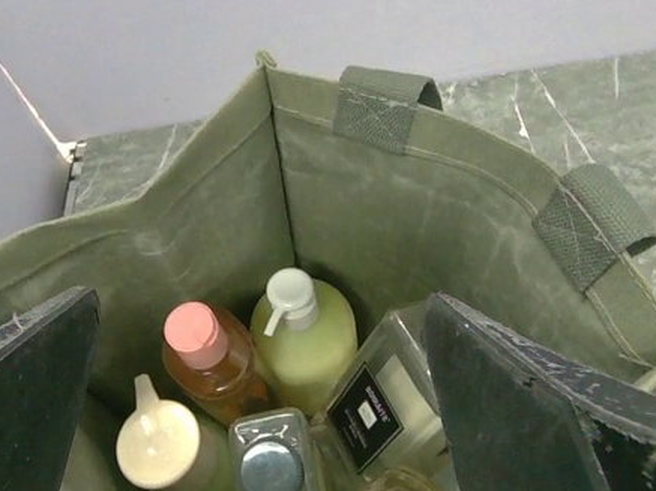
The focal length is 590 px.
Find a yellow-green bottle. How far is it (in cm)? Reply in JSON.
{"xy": [302, 322], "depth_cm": 38.9}
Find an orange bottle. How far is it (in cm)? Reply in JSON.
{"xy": [209, 347], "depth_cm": 33.6}
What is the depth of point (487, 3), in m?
0.593
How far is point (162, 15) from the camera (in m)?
0.590
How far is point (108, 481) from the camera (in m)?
0.318
